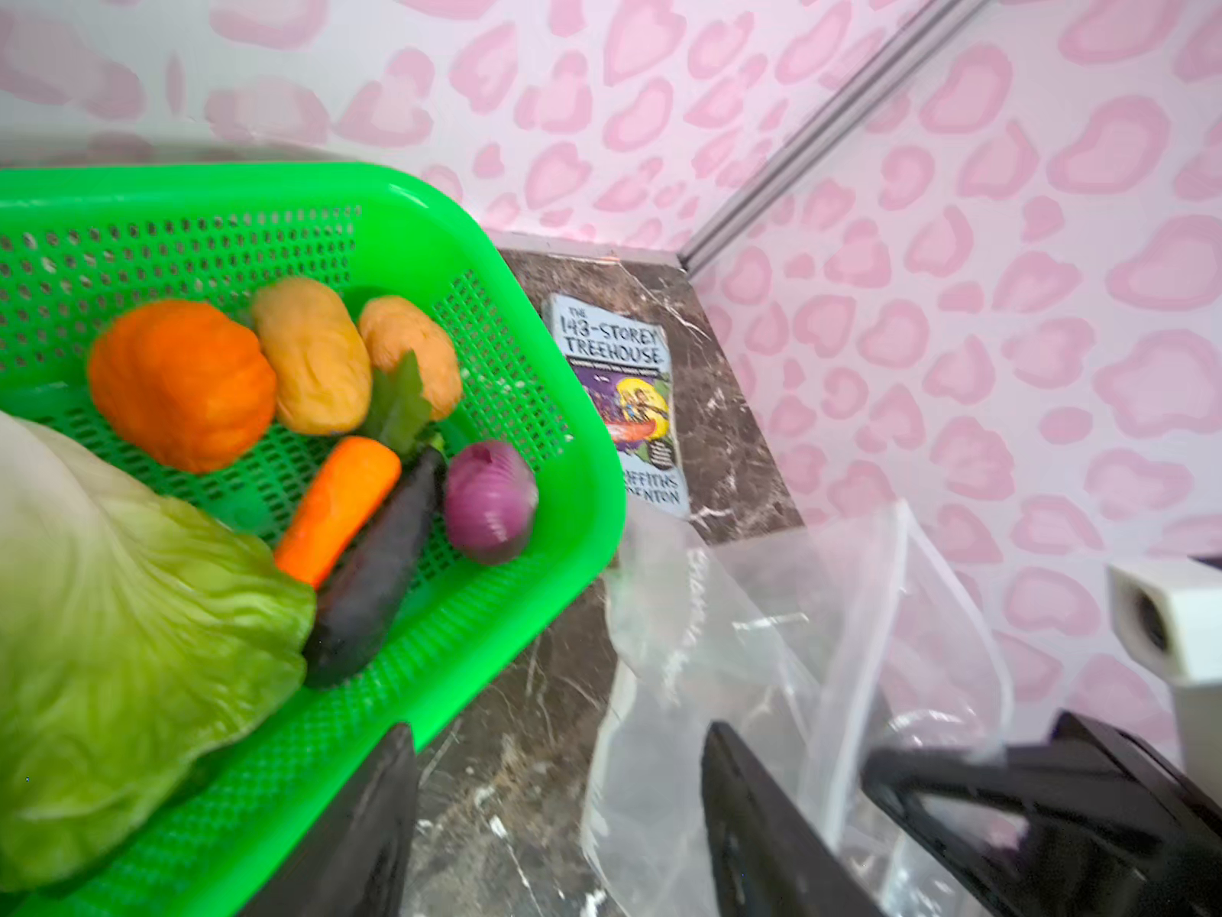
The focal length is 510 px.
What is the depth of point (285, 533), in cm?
29.7
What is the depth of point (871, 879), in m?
0.21
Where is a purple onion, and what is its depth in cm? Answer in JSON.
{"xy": [492, 494], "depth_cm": 31.1}
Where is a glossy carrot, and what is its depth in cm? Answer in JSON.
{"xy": [354, 482], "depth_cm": 29.3}
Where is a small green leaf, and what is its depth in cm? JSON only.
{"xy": [400, 412], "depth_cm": 31.8}
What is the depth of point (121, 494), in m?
0.21
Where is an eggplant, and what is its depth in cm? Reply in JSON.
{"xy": [359, 600], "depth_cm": 27.0}
